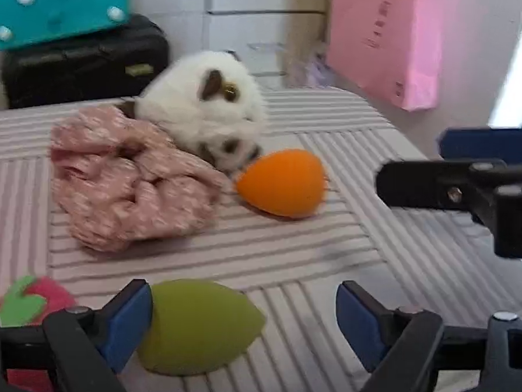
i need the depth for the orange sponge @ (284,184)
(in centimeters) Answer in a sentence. Relative to the camera, the orange sponge @ (284,184) sits at a depth of 24.6 cm.
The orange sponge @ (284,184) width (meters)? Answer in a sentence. The real width of the orange sponge @ (284,184) is roughly 0.052 m.
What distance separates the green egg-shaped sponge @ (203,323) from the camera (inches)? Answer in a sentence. Looking through the camera, the green egg-shaped sponge @ (203,323) is about 6.5 in away.
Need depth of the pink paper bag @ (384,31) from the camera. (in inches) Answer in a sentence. Looking through the camera, the pink paper bag @ (384,31) is about 32.0 in away.
